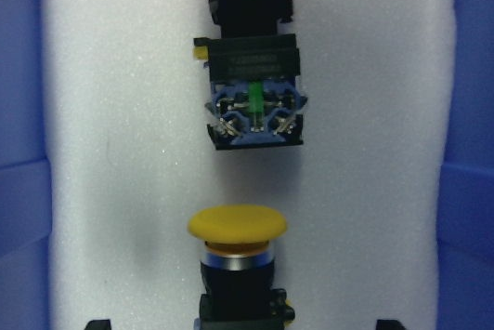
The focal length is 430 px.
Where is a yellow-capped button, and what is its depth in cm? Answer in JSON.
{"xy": [231, 223], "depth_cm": 16.7}
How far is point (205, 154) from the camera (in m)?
0.19
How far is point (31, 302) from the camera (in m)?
0.18
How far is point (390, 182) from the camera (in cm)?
18.6
